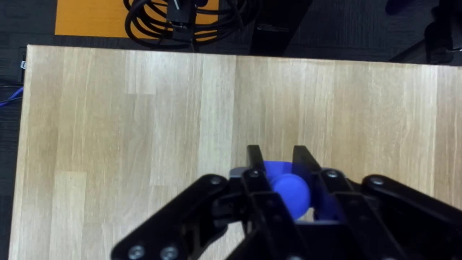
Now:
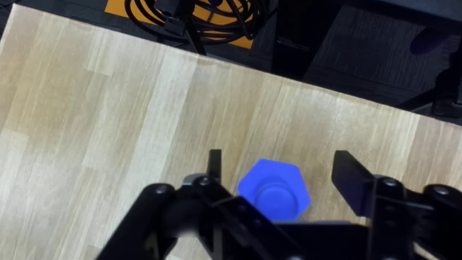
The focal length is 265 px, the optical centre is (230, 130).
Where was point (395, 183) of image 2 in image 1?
on the gripper
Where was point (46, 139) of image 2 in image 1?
[105, 171]
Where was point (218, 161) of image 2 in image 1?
on the gripper
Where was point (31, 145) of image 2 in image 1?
[92, 180]
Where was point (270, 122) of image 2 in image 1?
[316, 101]
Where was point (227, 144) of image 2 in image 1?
[283, 130]
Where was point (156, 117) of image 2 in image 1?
[211, 122]
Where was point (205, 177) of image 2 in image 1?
on the gripper
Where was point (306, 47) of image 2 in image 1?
[286, 28]
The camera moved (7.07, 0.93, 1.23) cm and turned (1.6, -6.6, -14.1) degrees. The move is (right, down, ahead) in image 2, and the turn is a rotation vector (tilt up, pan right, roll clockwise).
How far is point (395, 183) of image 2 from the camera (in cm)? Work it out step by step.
Same point in image 1: it moves with the camera, so can't triangulate
Estimated depth ≈ 12.0 cm
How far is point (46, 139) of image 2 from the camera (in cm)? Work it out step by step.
Same point in image 1: (105, 171)
Lens distortion: small
Without the rotation = (105, 171) rotated by (-1.6, 6.6, 14.1) degrees = (133, 150)
Parallax in x = 133 − 46 = 87 px
Pixels from centre = 133 − 230 = -97 px
Depth = (focal length × move right − pixels from centre × move ahead) / parallax = (265 × 7.07 − (-97) × 1.23) / 87 = (1873.55 − (-119.31)) / 87 = 1992.86 / 87 = 22.9 cm
